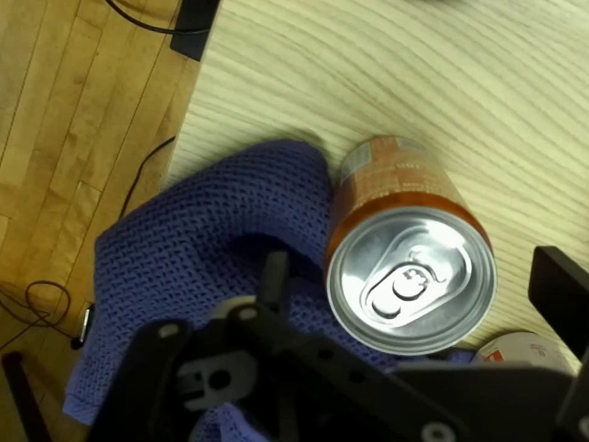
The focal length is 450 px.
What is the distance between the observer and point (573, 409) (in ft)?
0.24

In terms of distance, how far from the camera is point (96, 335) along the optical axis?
239 millimetres

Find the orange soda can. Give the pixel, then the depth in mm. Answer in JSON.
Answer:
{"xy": [408, 245], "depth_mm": 136}

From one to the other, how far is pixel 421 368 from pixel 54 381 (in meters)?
1.40

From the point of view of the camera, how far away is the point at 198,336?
116 millimetres

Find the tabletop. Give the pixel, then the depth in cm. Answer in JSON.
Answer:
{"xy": [273, 80], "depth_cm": 22.4}

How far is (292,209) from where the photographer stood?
218 millimetres

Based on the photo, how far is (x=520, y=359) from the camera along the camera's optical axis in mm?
247

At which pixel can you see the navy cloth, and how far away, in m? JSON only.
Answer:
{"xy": [211, 228], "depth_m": 0.214}

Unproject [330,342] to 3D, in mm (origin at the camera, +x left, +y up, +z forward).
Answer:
(-8, -26, 97)

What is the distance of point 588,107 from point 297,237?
154 mm

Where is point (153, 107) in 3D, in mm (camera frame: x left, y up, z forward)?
(294, 237, 964)

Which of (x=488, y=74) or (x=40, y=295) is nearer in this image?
(x=488, y=74)

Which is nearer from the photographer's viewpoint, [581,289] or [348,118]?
[581,289]

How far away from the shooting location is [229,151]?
23.9 centimetres

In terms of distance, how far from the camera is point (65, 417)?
130.4 centimetres

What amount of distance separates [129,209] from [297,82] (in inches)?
35.87

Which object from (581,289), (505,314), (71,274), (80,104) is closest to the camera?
(581,289)

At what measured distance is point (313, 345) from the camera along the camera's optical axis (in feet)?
0.31
